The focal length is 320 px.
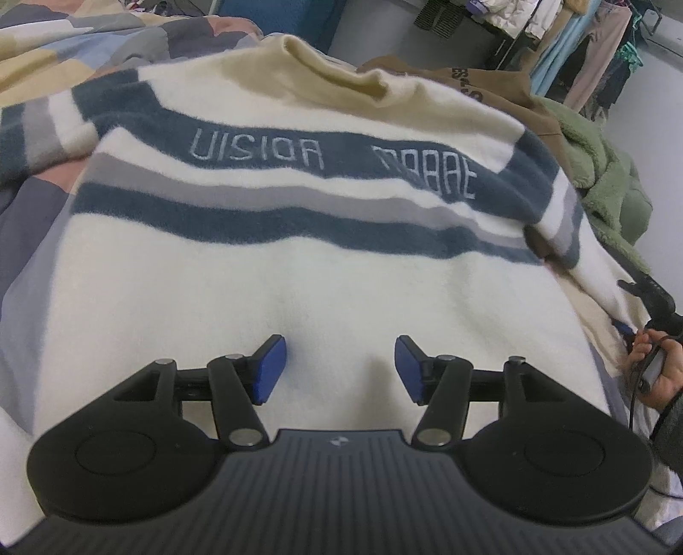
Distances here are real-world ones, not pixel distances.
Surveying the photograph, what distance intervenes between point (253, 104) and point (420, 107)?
0.740 ft

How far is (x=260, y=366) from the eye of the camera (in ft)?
0.358

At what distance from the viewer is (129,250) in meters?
0.159

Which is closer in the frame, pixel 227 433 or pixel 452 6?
pixel 227 433

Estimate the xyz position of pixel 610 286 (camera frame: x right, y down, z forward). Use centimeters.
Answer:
(49.6, 3.4, 43.4)

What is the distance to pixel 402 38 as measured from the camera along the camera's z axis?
1.859 metres

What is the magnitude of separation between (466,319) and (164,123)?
33.4 centimetres

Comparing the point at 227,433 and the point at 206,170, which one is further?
the point at 206,170

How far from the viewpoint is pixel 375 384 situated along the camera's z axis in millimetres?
174

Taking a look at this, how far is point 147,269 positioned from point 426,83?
414mm

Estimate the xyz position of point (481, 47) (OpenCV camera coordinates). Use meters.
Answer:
(1.006, -1.585, 1.729)

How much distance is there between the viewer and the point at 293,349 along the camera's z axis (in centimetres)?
17.0

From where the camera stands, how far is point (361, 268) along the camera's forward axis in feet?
0.756

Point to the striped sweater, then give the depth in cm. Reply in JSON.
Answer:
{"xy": [299, 240], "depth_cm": 21.8}

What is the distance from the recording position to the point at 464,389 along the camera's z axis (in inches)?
3.18

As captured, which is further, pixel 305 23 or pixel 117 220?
pixel 305 23

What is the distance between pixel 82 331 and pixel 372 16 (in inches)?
99.25

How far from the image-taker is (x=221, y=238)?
0.202m
